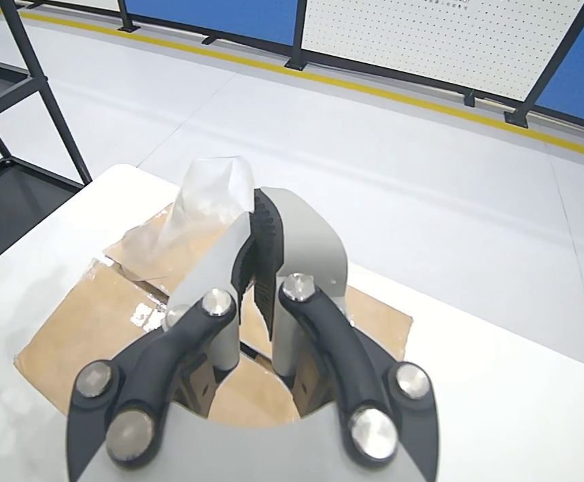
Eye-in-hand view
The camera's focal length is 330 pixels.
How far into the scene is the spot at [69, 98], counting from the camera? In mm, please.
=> Depth: 1753 millimetres.
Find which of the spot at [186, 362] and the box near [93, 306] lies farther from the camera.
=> That would be the box near [93, 306].
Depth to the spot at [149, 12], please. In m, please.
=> Maybe 2.24 metres.
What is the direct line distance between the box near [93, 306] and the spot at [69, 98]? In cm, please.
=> About 206 centimetres.
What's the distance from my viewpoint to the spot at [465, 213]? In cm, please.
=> That's 150 centimetres.
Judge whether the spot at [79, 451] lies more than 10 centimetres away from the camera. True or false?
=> False.
